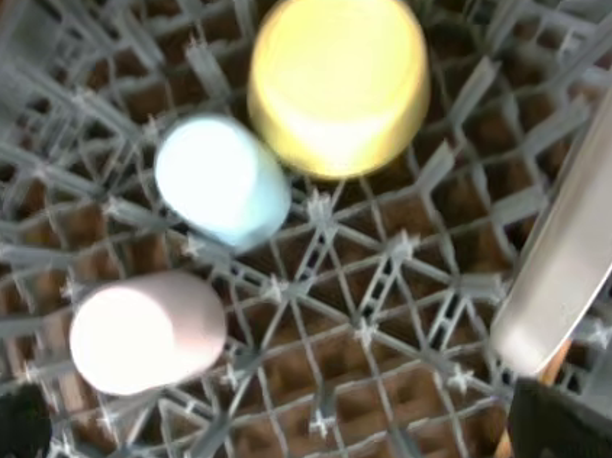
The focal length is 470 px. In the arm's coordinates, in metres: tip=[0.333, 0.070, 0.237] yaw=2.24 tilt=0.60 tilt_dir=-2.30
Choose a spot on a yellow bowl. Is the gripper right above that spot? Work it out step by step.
Yellow bowl: at (341, 73)
Going straight down, the gripper lands at: (320, 334)
Offset right in the picture ~ 0.016 m
Offset up in the picture ~ 0.149 m
Picture right, in the arm's axes = (cos(yaw), sin(yaw)) = (cos(2.24), sin(2.24)) = (-0.620, 0.784)
Picture up, in the arm's axes = (-sin(yaw), cos(yaw)) = (-0.784, -0.620)
Move = offset right * picture right + offset up * picture up = 0.016 * (-0.620, 0.784) + 0.149 * (-0.784, -0.620) = (-0.127, -0.080) m
Target = tip + move = (0.333, 0.070) + (-0.127, -0.080) = (0.206, -0.010) m
Distance to move = sqrt((-0.127)**2 + (-0.080)**2) = 0.150 m
Lined up (within 0.02 m)? 0.150 >= 0.02, so no
